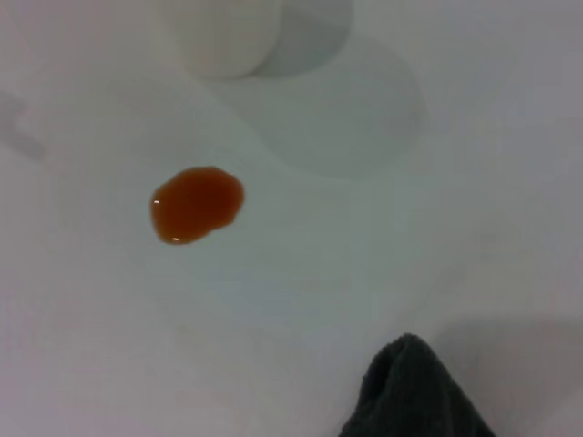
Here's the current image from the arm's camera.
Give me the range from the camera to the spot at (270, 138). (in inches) Approximately 9.6 inches.
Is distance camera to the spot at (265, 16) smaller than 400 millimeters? yes
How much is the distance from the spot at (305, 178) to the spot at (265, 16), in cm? I get 7.3 centimeters.
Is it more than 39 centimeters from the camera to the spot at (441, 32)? no
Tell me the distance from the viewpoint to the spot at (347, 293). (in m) 0.223 meters from the camera.
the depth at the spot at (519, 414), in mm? Looks like 209 millimeters.
